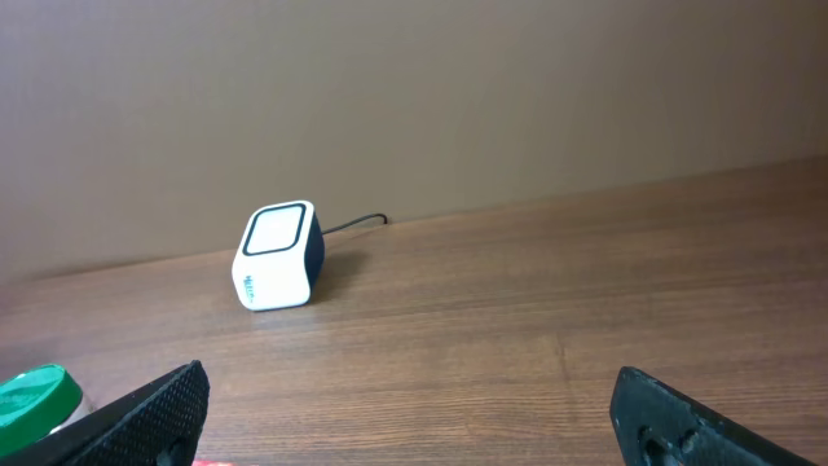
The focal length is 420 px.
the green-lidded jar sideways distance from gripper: 25.4cm to the left
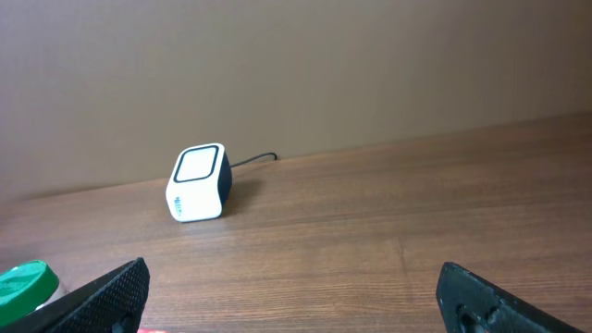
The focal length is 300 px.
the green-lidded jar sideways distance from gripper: 25.5cm to the left
